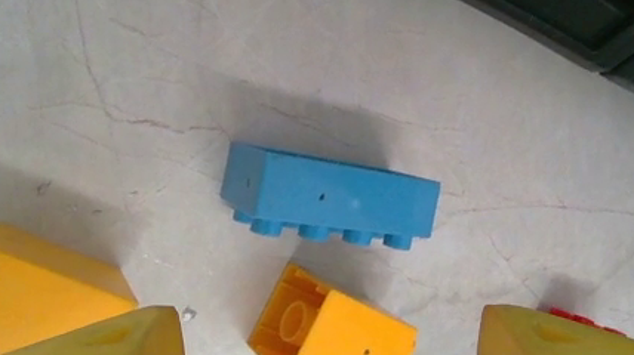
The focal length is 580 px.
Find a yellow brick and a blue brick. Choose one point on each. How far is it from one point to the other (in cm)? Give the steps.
Yellow brick: pixel (331, 348), depth ≈ 17.6 cm
Blue brick: pixel (279, 190), depth ≈ 16.6 cm
Gap across the image ≈ 5.2 cm
Depth gap = 17.6 − 16.6 = 1.0 cm
Total distance = √(gap across the image² + depth gap²) = √(5.2² + 1.0²) = 5.3 cm
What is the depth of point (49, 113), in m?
0.166
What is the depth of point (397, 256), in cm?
22.4
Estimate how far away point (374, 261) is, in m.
0.219
